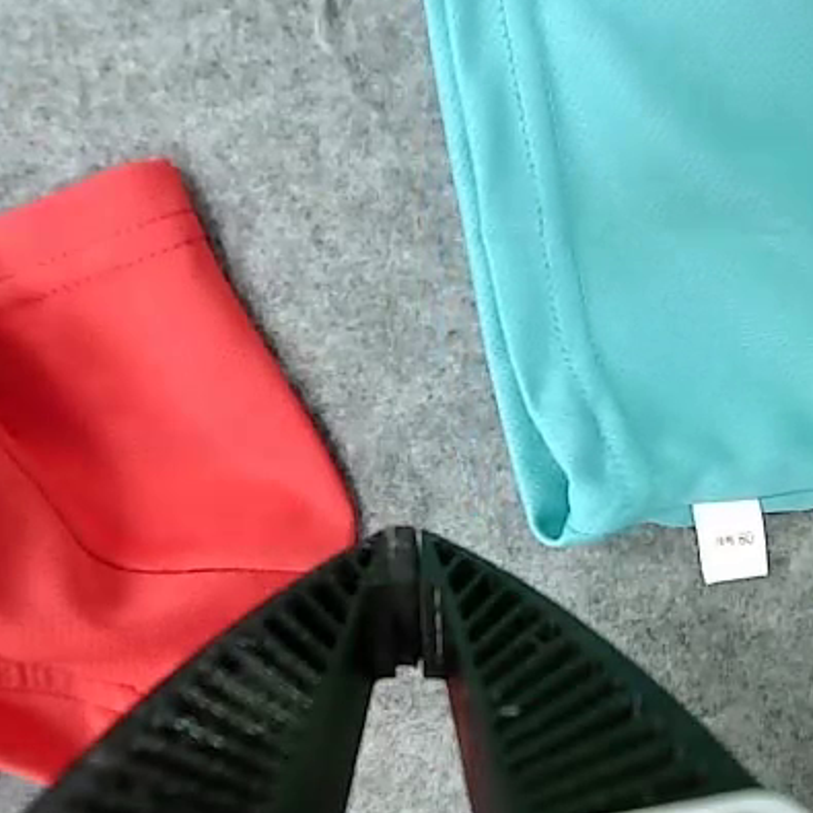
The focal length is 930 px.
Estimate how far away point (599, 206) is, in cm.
20.1
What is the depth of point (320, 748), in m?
0.09
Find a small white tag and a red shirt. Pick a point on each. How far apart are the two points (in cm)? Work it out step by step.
Small white tag: pixel (729, 542), depth ~ 21.2 cm
Red shirt: pixel (48, 414), depth ~ 20.4 cm
Difference in the image plane ~ 15.3 cm
Depth difference = 21.2 - 20.4 = 0.8 cm
Total distance = sqrt(difference in the image plane**2 + depth difference**2) = sqrt(15.3**2 + 0.8**2) = 15.3 cm
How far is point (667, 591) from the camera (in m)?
0.22
